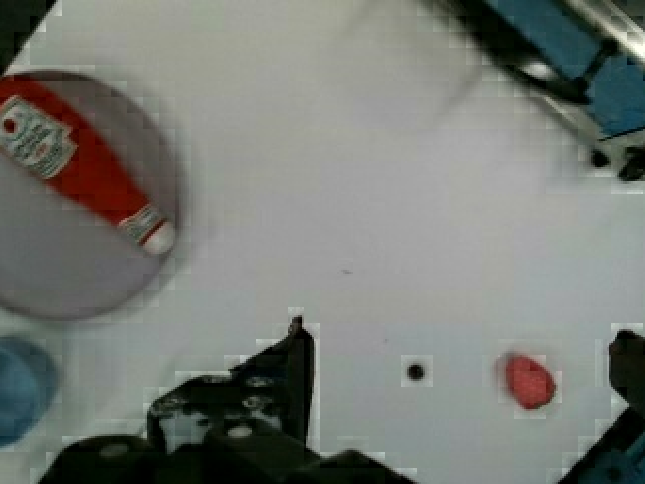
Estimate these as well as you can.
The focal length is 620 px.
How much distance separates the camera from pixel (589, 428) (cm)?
Roughly 61.5 cm.
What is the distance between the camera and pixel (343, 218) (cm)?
About 62.3 cm.
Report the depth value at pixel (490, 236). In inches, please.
About 24.7 in from the camera.
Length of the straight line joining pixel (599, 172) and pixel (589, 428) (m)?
That's roughly 0.257 m.
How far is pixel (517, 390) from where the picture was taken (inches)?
Its depth is about 24.0 in.
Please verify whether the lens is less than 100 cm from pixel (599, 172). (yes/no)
Yes.
